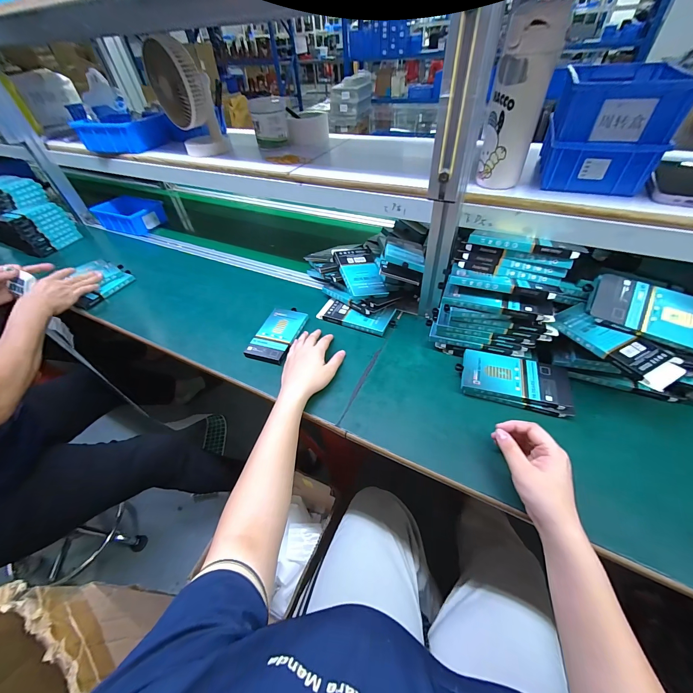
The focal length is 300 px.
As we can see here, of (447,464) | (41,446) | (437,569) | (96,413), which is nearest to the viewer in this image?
(447,464)

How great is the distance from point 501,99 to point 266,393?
1.813ft

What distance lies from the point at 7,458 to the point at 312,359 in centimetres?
73.5

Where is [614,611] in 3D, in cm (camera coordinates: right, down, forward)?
(26.0, 25.7, 29.0)

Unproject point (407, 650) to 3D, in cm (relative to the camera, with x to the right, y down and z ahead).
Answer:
(5.4, 26.7, 26.2)

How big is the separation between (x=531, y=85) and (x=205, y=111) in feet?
2.110

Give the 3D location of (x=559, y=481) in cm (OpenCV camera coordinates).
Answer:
(24.0, 15.2, 33.8)

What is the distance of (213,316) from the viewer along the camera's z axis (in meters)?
0.678

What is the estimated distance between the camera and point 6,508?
624 mm

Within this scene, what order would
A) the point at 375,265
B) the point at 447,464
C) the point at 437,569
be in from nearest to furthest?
the point at 447,464, the point at 375,265, the point at 437,569

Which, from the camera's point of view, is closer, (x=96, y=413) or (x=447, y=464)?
(x=447, y=464)

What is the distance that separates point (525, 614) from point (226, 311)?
0.780m

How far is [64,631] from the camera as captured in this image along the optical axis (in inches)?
15.59

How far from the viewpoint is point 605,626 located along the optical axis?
11.30 inches

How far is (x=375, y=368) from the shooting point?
53.7 centimetres

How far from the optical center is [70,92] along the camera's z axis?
1.091 meters

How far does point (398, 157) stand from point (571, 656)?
96.2 centimetres

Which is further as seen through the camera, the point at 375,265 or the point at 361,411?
the point at 375,265

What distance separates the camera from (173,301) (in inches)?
27.93

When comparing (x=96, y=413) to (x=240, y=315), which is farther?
(x=96, y=413)

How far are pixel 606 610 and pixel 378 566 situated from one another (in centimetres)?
35.4

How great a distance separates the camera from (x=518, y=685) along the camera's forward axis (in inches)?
14.85

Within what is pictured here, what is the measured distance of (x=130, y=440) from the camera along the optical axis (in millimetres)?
802
